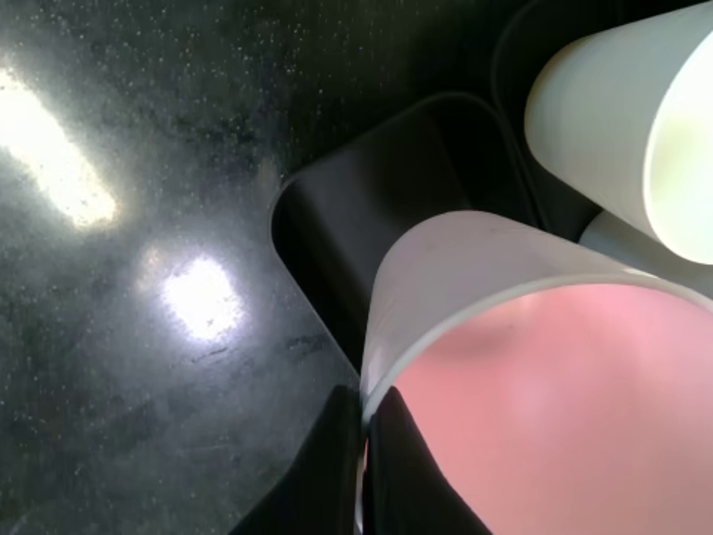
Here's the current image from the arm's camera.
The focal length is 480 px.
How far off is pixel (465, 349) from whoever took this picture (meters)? Roughly 0.161 m
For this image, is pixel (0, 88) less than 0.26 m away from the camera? Yes
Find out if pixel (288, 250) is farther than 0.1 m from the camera Yes
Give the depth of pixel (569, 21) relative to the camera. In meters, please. Roughly 0.201 m
